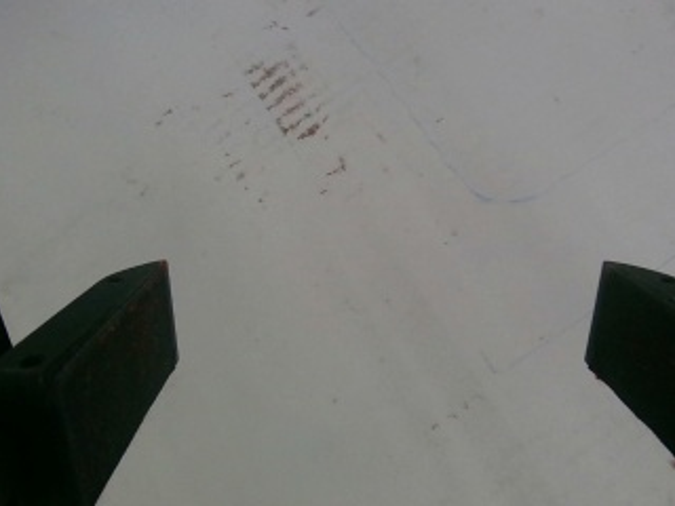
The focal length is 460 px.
A string stretched from the white sheet at pixel (365,317) to point (112,391) would measure 21 cm.
The distance separating point (665,28) and point (545,310) is roughly 20 cm.
As the crow flies, point (654,57) to point (188,380) is 36 cm.
The distance of point (344,424) from point (600,403) is about 14 cm.
In this image, the depth of the white sheet at pixel (365,317) is roughly 27 cm.
From where the picture was taken, point (344,424) is about 26 cm away.
